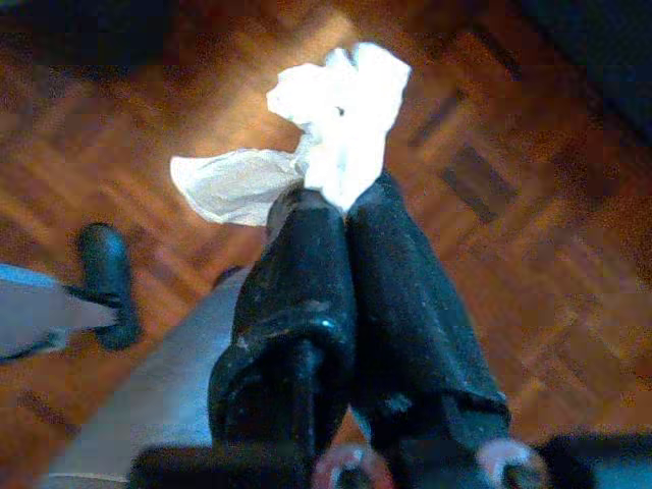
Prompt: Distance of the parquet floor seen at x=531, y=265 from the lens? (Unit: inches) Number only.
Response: 27

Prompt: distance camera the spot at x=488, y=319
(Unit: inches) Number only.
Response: 28

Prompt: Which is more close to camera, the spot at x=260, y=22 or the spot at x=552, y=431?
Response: spot at x=260, y=22

